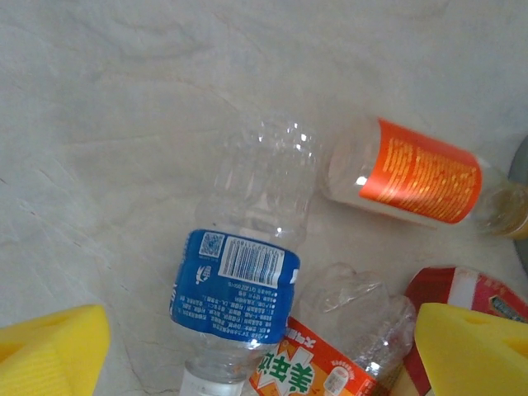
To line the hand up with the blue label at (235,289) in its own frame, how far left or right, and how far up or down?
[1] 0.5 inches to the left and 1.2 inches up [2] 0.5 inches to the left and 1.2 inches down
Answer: [2]
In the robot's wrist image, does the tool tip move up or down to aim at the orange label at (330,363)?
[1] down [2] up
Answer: [1]
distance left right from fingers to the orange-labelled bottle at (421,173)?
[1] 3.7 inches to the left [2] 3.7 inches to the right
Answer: [2]
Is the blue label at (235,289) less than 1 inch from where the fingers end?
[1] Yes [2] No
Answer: [2]
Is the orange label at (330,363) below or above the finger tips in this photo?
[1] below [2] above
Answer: [1]
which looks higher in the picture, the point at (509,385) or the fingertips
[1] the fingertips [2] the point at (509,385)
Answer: [1]
